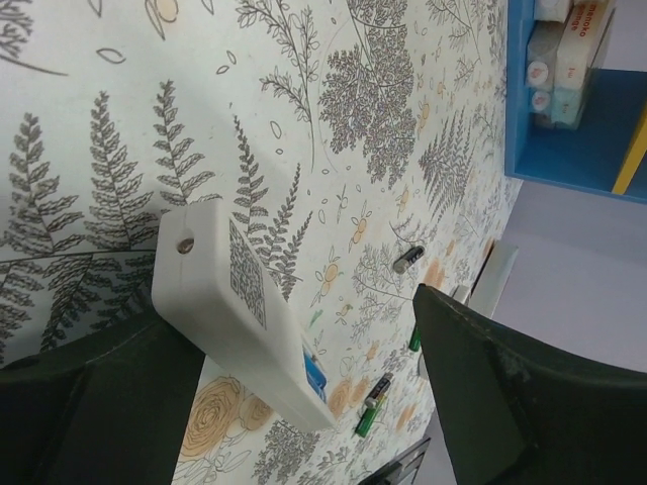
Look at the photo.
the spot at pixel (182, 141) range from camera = 123 millimetres
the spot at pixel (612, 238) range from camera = 702 millimetres
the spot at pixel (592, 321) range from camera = 680 millimetres
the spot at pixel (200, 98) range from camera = 124 millimetres
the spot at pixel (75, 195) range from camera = 102 millimetres
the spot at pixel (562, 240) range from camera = 735 millimetres
